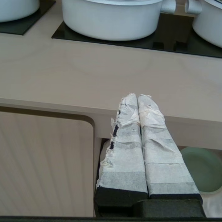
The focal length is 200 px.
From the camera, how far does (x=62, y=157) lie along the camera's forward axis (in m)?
0.502

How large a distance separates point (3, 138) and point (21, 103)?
131mm

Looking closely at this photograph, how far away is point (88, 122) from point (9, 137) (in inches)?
7.93

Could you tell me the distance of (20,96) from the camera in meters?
0.407

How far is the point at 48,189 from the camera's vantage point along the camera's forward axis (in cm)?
63.7

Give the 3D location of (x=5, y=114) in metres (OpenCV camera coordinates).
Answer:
(-0.216, 0.008, 0.423)

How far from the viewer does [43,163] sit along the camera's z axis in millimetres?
529

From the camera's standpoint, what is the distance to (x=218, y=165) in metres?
0.784

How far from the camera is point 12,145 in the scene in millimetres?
491

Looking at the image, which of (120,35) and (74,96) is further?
(120,35)

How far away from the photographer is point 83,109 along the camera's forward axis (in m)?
0.395

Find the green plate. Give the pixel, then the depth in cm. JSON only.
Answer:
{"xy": [205, 169], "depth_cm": 77.6}

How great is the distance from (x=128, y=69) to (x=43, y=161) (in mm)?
321

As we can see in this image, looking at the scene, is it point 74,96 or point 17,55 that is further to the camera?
point 17,55

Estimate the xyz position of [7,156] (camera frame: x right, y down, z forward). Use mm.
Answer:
(-264, 116, 526)

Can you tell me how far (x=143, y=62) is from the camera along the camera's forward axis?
1.720ft

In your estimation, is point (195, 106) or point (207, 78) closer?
point (195, 106)

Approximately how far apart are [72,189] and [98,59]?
0.393 metres
